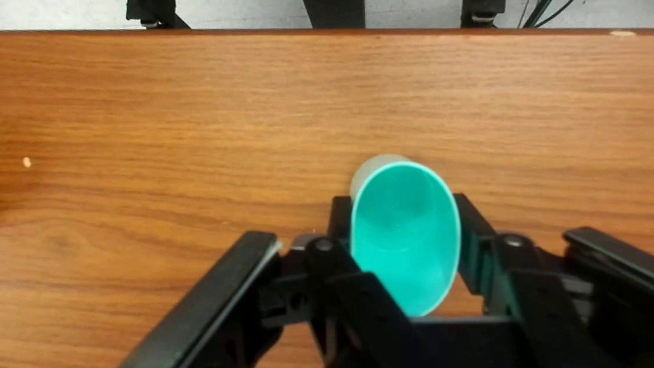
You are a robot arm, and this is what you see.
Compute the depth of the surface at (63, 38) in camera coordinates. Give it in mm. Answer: approximately 246 mm
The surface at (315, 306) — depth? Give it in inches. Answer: approximately 4.7 in
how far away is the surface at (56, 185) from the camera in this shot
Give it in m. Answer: approximately 0.245 m
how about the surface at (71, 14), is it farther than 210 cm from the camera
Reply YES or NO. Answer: NO
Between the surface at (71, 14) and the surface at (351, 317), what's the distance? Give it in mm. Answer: approximately 1262 mm
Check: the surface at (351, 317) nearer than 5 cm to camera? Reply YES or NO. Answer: NO
